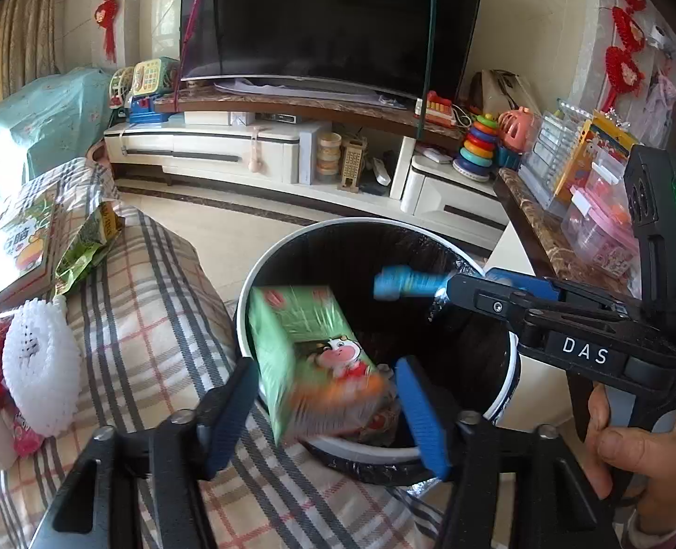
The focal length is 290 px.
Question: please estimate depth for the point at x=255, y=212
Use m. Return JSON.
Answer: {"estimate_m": 1.114}

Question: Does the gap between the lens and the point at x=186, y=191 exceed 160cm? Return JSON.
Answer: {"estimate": false}

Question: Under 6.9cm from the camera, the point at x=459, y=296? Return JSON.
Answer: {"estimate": false}

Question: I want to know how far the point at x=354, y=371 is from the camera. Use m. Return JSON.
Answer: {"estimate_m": 0.130}

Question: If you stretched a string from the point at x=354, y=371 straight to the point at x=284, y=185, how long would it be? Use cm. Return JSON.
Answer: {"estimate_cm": 105.5}

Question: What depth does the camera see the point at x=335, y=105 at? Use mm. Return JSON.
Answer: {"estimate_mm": 875}

